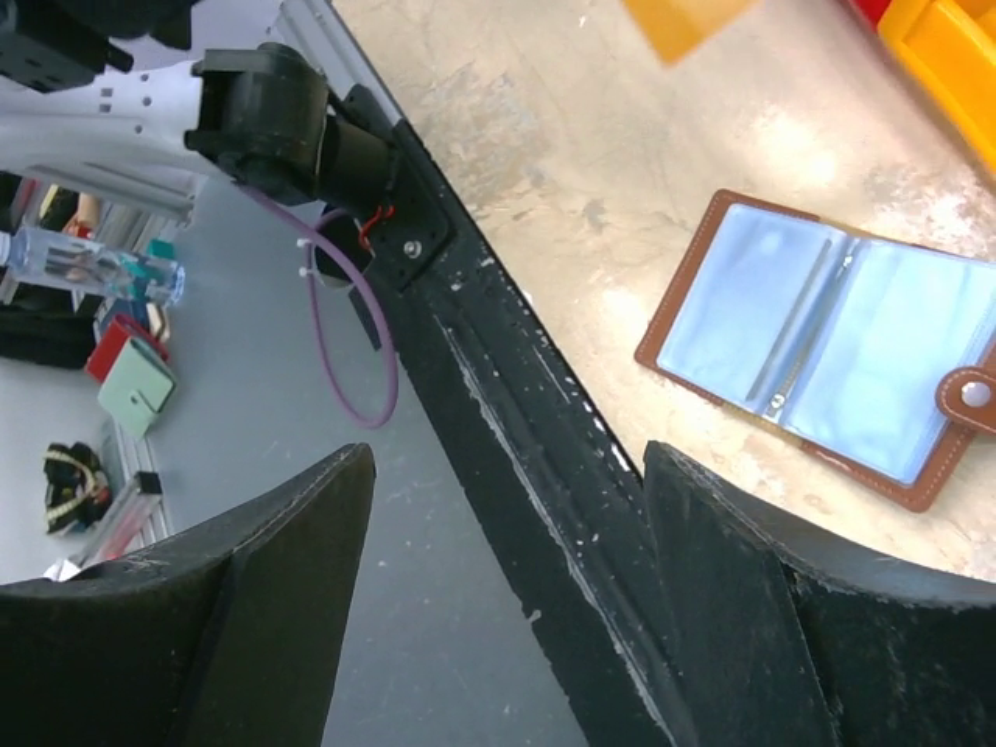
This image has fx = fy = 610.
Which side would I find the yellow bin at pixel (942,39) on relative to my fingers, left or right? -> Right.
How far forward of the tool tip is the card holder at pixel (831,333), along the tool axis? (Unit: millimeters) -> 114 millimeters.
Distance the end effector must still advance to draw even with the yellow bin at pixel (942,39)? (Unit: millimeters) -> 172 millimeters.
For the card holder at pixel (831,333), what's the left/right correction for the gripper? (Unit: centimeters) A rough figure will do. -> Right 15 centimeters.
